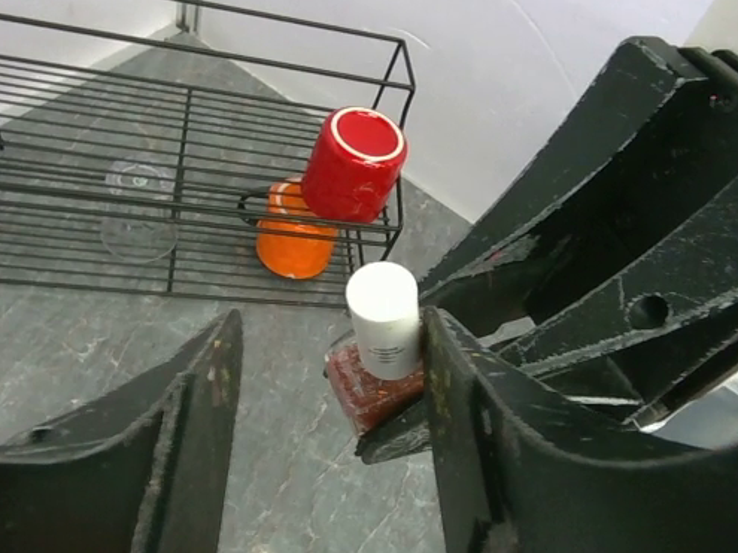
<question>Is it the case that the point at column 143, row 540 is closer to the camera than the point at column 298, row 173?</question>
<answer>Yes</answer>
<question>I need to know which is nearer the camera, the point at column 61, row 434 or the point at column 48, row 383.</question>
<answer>The point at column 61, row 434</answer>
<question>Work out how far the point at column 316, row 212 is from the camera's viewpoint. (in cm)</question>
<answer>57.3 centimeters</answer>
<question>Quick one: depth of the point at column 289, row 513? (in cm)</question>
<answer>55.2 centimeters</answer>
